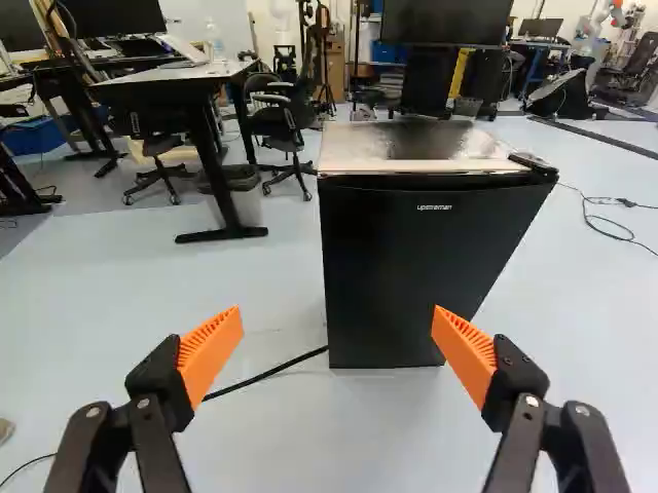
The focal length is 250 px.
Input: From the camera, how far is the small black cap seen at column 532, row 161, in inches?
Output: 19.4 inches
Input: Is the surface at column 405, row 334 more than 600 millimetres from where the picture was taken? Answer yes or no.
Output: yes
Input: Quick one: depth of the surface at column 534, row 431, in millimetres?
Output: 91 millimetres
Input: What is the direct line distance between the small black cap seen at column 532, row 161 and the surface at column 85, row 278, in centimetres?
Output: 188.5 centimetres
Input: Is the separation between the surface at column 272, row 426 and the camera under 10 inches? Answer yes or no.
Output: no
